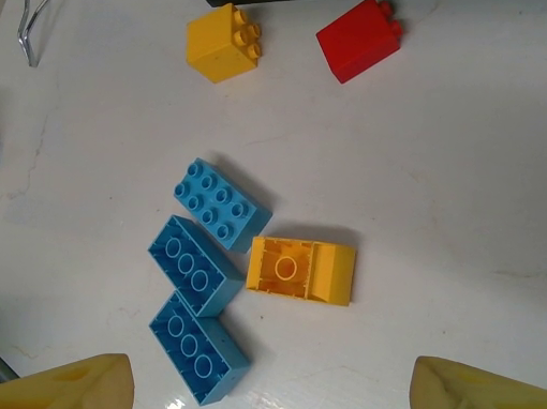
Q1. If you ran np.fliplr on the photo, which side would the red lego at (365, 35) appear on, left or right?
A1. Left

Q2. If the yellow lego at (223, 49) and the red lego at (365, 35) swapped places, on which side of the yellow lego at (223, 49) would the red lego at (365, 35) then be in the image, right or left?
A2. Left

